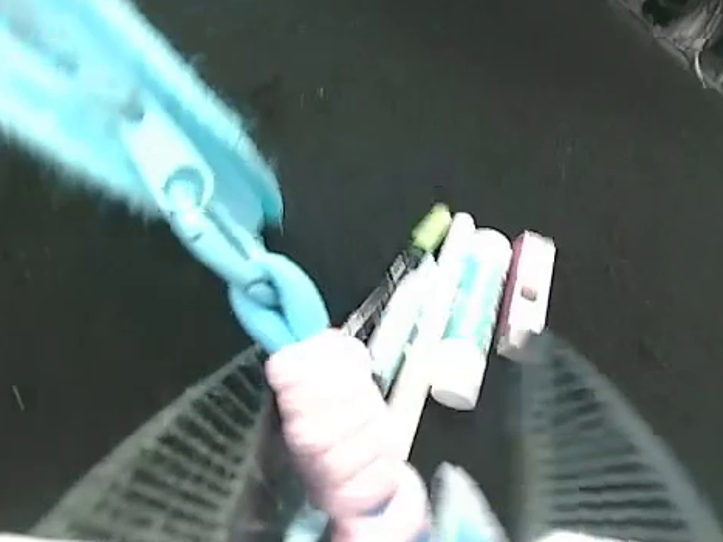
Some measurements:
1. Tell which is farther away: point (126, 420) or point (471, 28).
Point (471, 28) is more distant.
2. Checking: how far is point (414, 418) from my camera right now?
About 11.4 inches from the camera.
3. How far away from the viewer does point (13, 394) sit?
The camera is 10.4 inches from point (13, 394).
